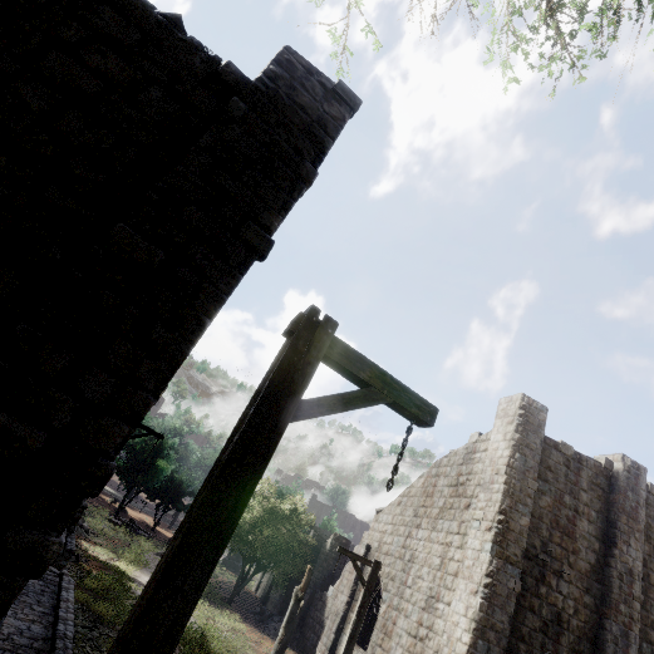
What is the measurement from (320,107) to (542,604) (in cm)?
1589

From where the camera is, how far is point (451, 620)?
40.4ft

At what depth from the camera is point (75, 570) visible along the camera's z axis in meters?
16.3

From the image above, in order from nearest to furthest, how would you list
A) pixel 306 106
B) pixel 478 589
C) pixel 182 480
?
pixel 306 106
pixel 478 589
pixel 182 480

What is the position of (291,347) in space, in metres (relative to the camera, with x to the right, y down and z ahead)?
(-0.27, 0.17, 3.10)

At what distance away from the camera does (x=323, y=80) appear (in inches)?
244

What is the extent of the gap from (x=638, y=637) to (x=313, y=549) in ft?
66.9

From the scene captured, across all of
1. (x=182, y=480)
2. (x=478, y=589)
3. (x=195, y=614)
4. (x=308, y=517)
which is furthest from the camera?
(x=182, y=480)

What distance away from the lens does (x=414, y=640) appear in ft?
45.1

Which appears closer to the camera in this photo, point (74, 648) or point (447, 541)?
point (74, 648)

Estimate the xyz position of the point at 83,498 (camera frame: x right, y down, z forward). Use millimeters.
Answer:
(-2113, 1509, 3477)

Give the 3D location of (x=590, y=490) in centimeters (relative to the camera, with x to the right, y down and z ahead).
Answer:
(1018, 635, 1488)

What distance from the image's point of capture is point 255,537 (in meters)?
25.2

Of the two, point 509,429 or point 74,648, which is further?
point 509,429

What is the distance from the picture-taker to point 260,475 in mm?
2724

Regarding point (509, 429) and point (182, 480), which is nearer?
point (509, 429)

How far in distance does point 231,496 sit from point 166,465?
141 feet

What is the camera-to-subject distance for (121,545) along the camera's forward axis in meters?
27.1

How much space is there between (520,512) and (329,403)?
13.4 m

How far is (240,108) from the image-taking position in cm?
524

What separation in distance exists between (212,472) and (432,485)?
17771mm

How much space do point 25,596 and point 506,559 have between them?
13.1 metres

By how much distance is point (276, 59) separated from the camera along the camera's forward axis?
5.81 metres
